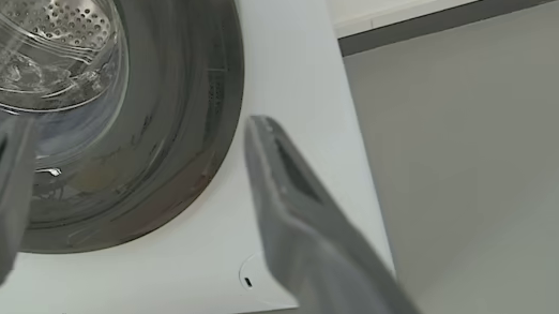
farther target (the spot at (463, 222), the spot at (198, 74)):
the spot at (463, 222)
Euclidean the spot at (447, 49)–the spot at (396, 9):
11.9 centimetres
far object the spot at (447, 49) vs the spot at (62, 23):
the spot at (447, 49)
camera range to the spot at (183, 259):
64.0 centimetres
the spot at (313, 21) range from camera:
44.7 centimetres
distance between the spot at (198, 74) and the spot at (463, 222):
50.2 centimetres
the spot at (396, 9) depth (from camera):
109.5 centimetres
